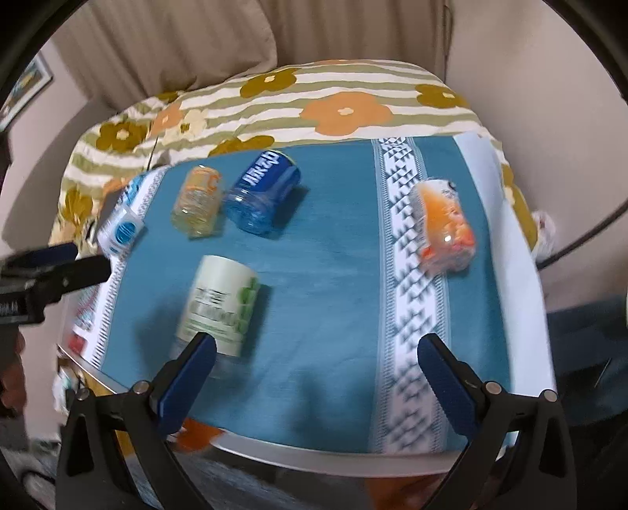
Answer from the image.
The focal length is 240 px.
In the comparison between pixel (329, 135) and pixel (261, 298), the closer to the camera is pixel (261, 298).
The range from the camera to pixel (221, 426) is 198 mm.
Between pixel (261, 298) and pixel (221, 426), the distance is 149 mm.
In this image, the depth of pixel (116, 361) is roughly 242 mm.
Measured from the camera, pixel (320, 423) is 192 mm away.
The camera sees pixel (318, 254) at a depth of 264 mm.
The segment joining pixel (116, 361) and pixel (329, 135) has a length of 721 mm.
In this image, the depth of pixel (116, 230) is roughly 279 mm.
